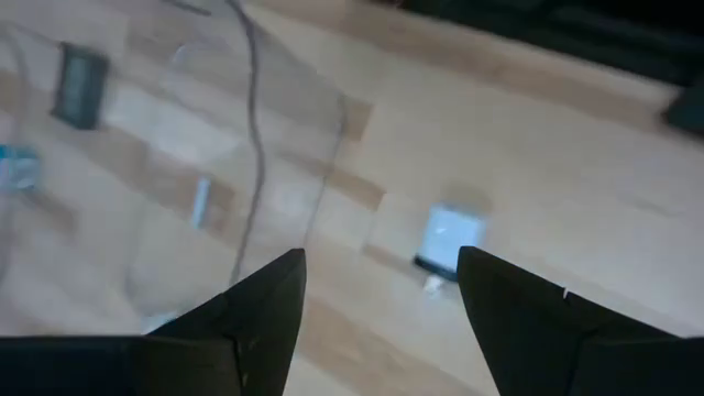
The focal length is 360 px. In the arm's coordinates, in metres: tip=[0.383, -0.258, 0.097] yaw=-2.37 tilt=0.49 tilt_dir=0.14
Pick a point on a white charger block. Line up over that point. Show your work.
White charger block: pixel (455, 229)
Where the gripper would land: (435, 228)
Gap right in the image: about 0.010 m
Gap up in the image: about 0.000 m
Image right, in the arm's axes = (cos(yaw), sin(yaw)) = (cos(-2.37), sin(-2.37)) = (-0.717, -0.697)
Image up, in the arm's axes = (-sin(yaw), cos(yaw)) = (0.697, -0.717)
Move = gap right * image right + gap up * image up = 0.010 * (-0.717, -0.697) + 0.000 * (0.697, -0.717) = (-0.007, -0.007) m
Goal = tip + move = (0.383, -0.258) + (-0.007, -0.007) = (0.376, -0.265) m
Length of the move = sqrt((-0.007)^2 + (-0.007)^2) = 0.010 m
Lined up before the move (within 0.02 m)? 0.010 < 0.02, so yes
